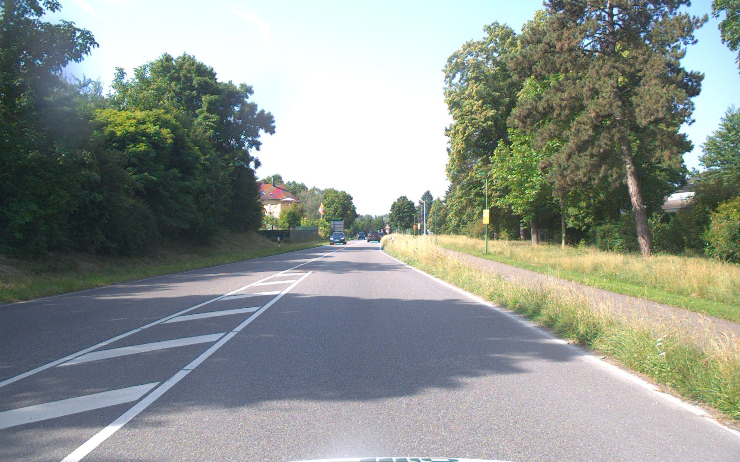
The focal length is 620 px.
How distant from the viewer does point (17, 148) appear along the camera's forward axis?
2055 cm

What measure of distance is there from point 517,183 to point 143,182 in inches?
961

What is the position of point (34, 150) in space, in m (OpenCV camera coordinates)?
(-11.80, -2.53, 21.48)

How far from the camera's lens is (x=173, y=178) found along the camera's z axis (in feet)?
98.9

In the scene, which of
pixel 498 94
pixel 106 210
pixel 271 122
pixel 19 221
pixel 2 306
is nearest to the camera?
pixel 2 306

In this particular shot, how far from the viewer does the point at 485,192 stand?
5358 cm

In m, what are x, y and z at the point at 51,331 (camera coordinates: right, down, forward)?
(-5.00, 1.53, 9.57)

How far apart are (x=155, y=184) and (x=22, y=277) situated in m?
11.8

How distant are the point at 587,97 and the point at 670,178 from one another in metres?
16.2

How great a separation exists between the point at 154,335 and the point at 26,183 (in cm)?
1454

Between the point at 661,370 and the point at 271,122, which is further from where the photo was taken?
the point at 271,122

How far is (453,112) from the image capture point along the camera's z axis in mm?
50947

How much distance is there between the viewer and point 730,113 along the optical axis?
1544 inches

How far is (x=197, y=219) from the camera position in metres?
36.0

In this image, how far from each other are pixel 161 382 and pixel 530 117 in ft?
90.4

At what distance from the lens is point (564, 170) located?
3060 centimetres

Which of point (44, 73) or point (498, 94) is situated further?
point (498, 94)

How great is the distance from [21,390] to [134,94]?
3414 centimetres

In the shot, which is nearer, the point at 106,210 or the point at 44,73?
the point at 44,73

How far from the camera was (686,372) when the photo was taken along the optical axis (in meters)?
6.13

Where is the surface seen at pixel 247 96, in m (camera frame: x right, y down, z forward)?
(-9.81, -9.51, 47.42)

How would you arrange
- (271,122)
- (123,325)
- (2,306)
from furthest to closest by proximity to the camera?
(271,122) > (2,306) > (123,325)

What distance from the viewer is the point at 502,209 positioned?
167ft
